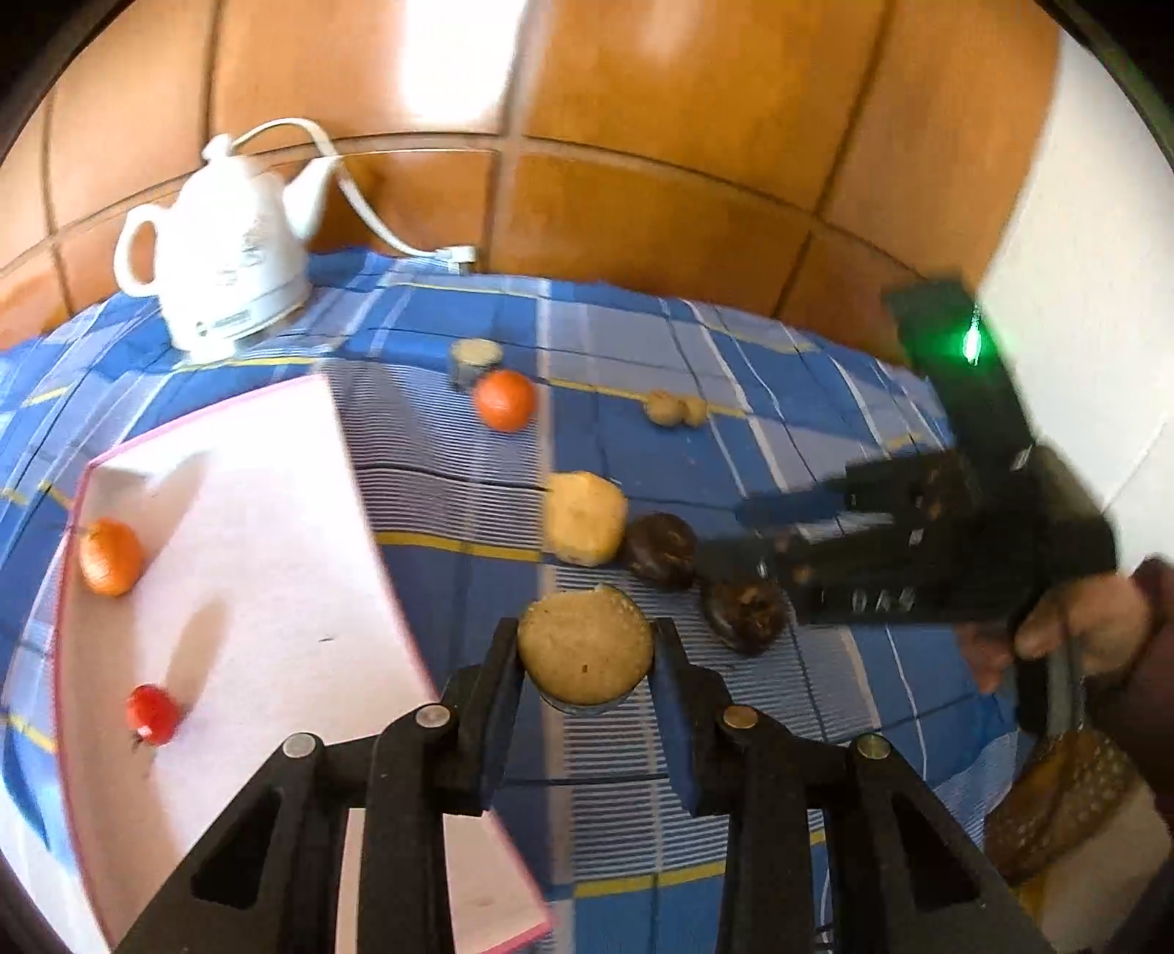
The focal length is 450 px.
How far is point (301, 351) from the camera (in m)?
0.288
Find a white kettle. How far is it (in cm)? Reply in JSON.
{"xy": [258, 223], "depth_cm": 23.1}
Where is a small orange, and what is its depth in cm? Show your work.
Pixel: (503, 395)
Opposite edges: (473, 401), (535, 401)
Size in the image = 535 - 473 = 62 px
True size ~ 3.7 cm
Depth = focal length * true size / size in the image = 450 * 3.7 / 62 = 26.9 cm
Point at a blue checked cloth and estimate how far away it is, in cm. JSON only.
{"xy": [629, 875], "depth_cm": 13.3}
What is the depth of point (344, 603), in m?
0.178
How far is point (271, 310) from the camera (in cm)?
29.1
